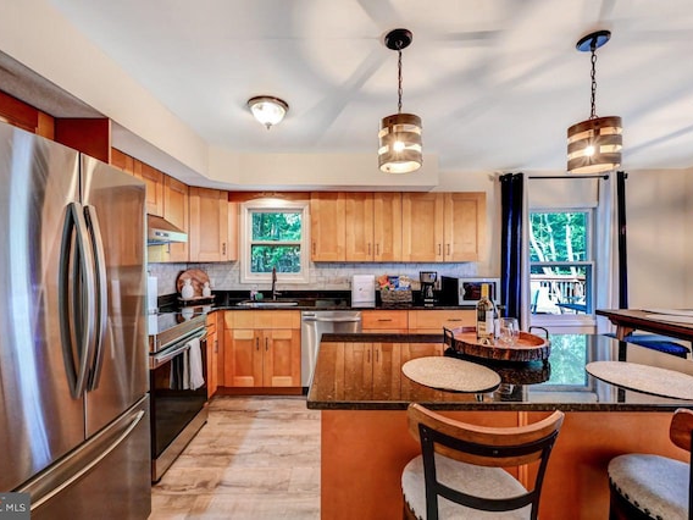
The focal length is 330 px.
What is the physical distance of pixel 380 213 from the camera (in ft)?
12.4

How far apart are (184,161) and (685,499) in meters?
3.26

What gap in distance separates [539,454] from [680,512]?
48 centimetres

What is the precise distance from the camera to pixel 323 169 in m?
3.45

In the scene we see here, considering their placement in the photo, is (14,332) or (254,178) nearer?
(14,332)

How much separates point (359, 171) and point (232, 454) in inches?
108

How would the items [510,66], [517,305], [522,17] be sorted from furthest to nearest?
[517,305] > [510,66] > [522,17]

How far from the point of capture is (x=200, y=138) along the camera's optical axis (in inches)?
117

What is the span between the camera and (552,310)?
4.29m

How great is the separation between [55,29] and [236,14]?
79cm

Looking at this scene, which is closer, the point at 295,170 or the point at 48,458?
the point at 48,458

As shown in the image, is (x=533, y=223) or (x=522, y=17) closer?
(x=522, y=17)

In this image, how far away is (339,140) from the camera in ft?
10.2

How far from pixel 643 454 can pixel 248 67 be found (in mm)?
2601

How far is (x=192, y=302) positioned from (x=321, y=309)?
1403mm

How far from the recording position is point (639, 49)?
1.81 metres

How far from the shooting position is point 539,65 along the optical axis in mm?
1940

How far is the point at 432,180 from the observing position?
137 inches

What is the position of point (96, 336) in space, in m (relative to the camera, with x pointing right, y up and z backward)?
(-0.99, -0.30, -1.29)

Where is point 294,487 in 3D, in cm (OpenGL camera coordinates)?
(-33, -142, -208)

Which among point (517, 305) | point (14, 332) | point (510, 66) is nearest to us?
point (14, 332)

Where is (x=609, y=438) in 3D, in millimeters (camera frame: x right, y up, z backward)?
(1078, -735, -1404)

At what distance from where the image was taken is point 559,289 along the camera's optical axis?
14.1ft
